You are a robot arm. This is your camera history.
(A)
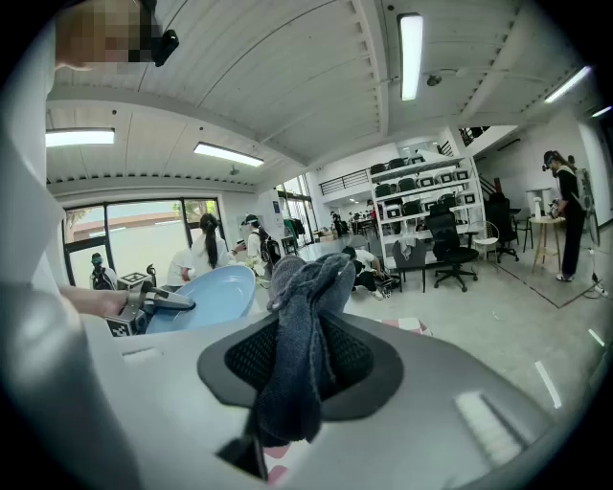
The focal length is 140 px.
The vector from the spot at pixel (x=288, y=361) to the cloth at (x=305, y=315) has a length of 3 cm.
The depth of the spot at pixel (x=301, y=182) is 496 cm.
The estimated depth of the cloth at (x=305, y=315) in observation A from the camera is 9 cm.
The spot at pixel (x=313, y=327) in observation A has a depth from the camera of 9 cm.
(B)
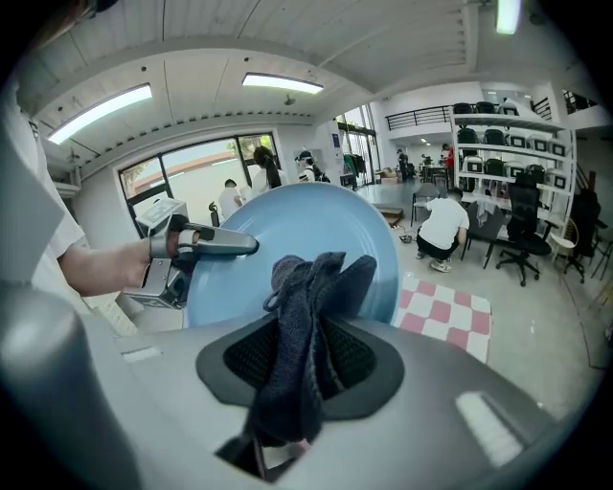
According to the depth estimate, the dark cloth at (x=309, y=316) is 9 cm from the camera.
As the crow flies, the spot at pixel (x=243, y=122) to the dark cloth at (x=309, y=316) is 364 cm.
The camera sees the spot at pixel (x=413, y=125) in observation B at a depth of 340 cm.
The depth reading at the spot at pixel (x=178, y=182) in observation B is 222 cm.
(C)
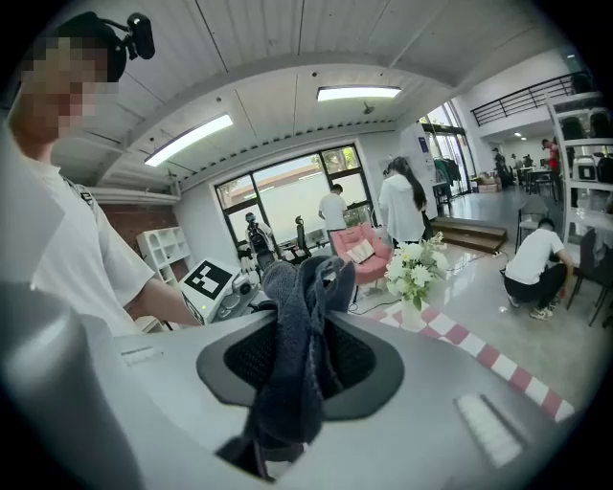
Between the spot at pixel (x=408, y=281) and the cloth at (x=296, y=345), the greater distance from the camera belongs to the spot at pixel (x=408, y=281).
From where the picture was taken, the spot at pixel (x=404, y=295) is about 37 cm away.
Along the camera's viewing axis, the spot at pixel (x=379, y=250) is 179 cm out.
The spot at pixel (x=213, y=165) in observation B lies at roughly 255 cm from the camera.
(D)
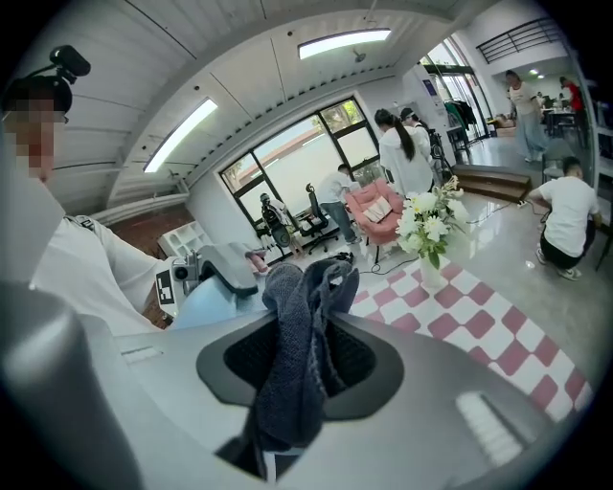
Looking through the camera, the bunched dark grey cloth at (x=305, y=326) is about 9 cm away.
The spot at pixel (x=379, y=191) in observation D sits 182 cm from the camera.
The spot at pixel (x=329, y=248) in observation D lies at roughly 268 cm from the camera.
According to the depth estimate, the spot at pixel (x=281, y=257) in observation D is 332 cm from the camera.
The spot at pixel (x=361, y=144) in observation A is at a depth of 260 cm.
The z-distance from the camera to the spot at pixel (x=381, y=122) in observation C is 267 cm.
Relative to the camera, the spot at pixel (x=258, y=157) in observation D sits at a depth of 283 cm.
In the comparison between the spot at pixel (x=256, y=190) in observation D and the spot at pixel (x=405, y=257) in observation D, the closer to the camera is the spot at pixel (x=405, y=257) in observation D.
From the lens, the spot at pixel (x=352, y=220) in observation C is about 337 cm away.
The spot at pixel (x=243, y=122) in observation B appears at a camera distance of 240 cm.
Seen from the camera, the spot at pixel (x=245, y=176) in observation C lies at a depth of 301 cm.
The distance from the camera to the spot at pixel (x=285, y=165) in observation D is 290 cm.
